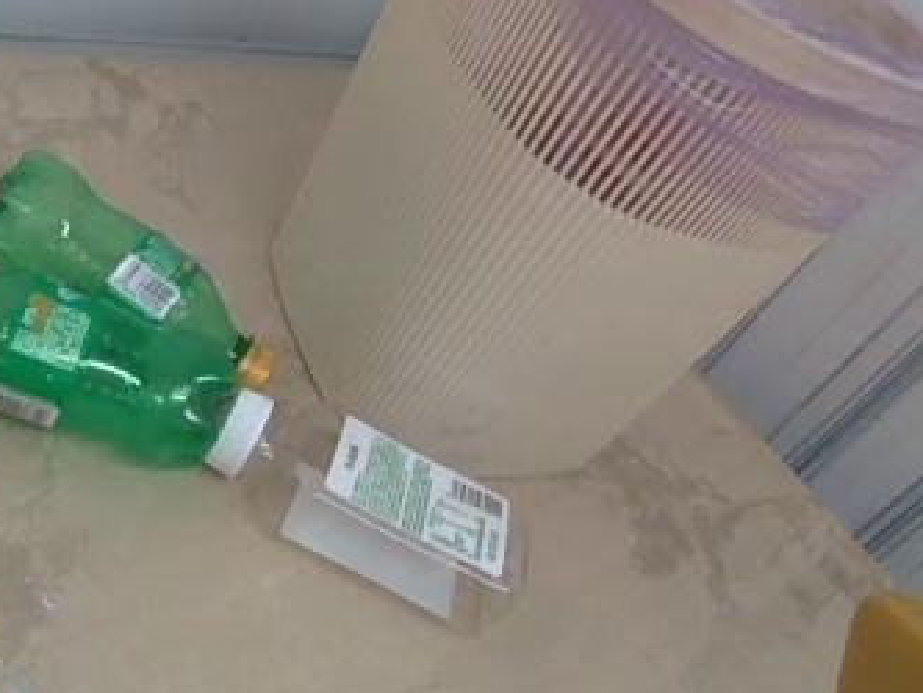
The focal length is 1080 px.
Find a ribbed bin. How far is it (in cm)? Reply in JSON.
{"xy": [627, 95], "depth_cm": 43.7}
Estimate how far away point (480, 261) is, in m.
0.500
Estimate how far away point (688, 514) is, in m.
0.675
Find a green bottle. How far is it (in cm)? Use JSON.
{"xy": [42, 353], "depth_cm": 44.6}
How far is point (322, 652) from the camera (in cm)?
46.9
